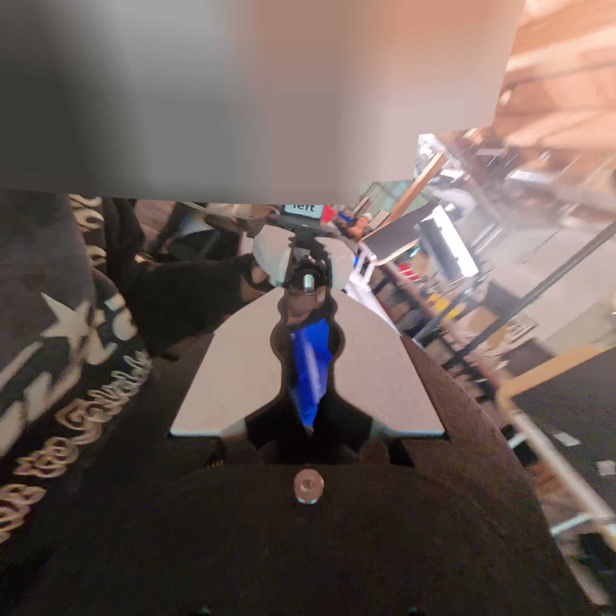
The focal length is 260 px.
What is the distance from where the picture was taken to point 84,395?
0.25 metres

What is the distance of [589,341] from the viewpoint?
4106 mm

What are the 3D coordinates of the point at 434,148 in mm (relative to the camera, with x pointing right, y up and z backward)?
(2383, 3005, -4865)

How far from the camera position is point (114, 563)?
0.04 metres

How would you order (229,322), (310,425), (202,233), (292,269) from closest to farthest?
(229,322) < (292,269) < (310,425) < (202,233)

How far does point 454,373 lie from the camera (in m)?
3.00

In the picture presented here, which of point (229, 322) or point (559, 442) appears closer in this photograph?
point (229, 322)

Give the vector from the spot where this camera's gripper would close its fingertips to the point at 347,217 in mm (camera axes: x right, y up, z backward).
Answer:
(707, 1621, -4502)

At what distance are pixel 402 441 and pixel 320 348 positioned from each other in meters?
0.51

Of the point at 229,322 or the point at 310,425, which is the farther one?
the point at 310,425

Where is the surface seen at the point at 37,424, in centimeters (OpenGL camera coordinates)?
(-21.8, -9.4, -20.8)

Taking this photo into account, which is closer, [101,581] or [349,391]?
[101,581]

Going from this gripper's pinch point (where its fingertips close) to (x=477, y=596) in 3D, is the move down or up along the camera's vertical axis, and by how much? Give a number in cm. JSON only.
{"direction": "down", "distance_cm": 5.1}

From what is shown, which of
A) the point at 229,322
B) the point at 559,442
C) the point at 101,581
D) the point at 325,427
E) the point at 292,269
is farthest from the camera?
the point at 559,442

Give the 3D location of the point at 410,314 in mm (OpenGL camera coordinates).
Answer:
(1132, -76, -2855)

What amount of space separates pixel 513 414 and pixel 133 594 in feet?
2.41

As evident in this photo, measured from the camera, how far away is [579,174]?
10.178 ft

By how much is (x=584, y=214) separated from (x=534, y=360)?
101.41 inches

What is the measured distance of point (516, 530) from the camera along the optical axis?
4.8 cm

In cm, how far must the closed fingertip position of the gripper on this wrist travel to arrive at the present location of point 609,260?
580.8

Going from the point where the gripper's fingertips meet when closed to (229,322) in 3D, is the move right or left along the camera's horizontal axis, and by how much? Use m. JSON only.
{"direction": "left", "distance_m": 0.030}

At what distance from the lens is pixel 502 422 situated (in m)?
3.02

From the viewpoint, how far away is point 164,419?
0.07 metres

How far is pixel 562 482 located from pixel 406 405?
64.9 cm

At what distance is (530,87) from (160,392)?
531.5cm

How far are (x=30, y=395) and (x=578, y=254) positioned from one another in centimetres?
207.3

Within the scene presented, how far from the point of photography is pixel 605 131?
2840 mm
